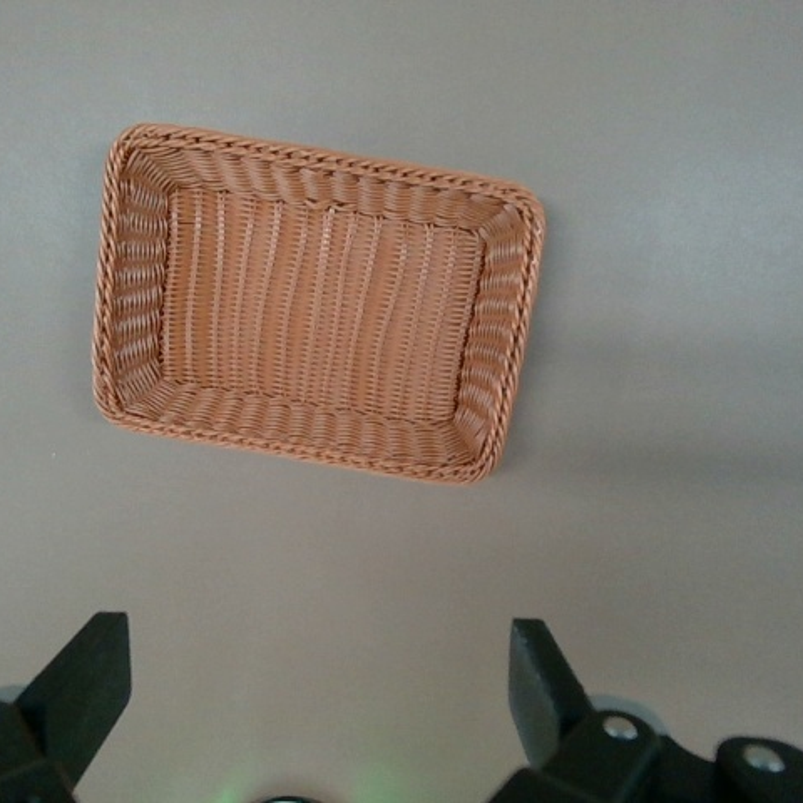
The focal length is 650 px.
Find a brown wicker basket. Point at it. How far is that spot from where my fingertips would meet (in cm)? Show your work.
Where the fingertips would meet: at (320, 653), depth ≈ 16.4 cm
Brown wicker basket: at (306, 301), depth ≈ 57.0 cm
Forward = object depth - fingertip depth = 57.0 - 16.4 = 40.6 cm
Right of the fingertips ≈ -3.8 cm
Down from the fingertips ≈ -15.6 cm
Straight-line distance = √(forward² + right² + down²) = √(40.6² + (-3.8)² + (-15.6)²) = 43.7 cm
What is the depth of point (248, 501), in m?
0.612
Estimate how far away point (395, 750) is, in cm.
66.0
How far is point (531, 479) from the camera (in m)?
0.599
